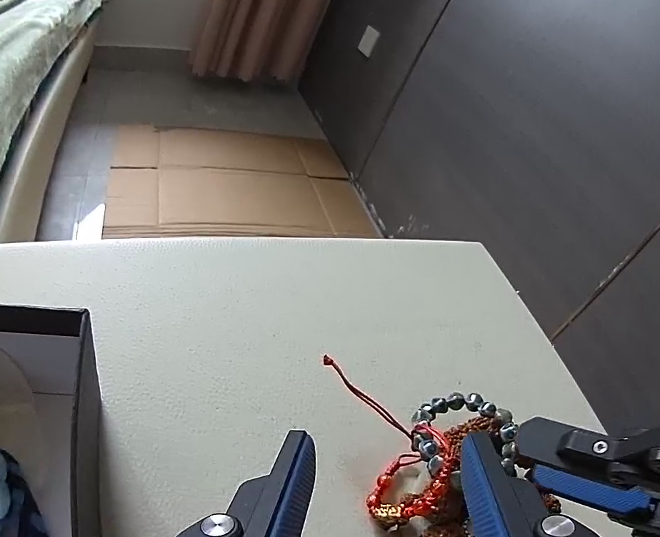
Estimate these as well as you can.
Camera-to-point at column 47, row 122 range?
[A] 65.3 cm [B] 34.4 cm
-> A
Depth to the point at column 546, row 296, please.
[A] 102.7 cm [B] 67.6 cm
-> B
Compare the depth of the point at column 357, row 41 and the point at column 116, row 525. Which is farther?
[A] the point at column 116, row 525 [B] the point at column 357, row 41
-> B
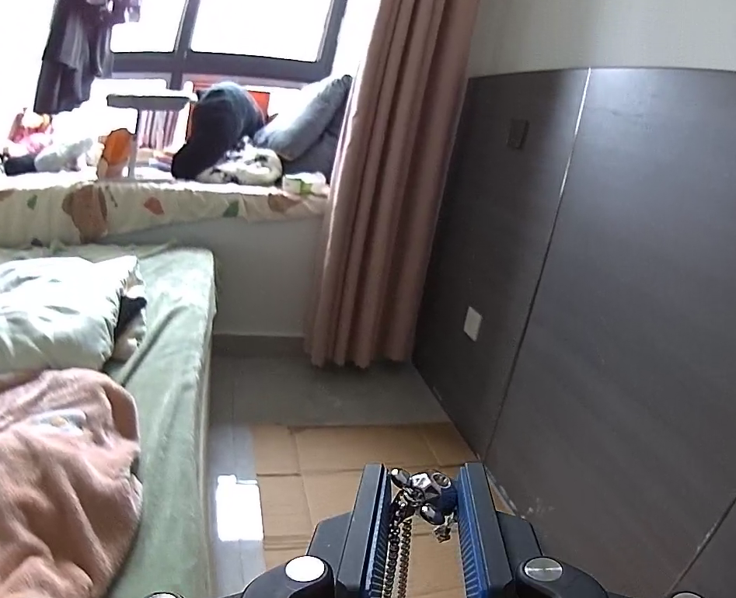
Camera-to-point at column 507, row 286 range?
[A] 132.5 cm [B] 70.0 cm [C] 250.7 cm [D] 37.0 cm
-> A
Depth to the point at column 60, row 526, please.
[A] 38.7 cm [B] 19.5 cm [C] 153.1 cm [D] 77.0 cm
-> A
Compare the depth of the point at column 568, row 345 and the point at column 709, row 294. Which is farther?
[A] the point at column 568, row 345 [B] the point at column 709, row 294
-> A
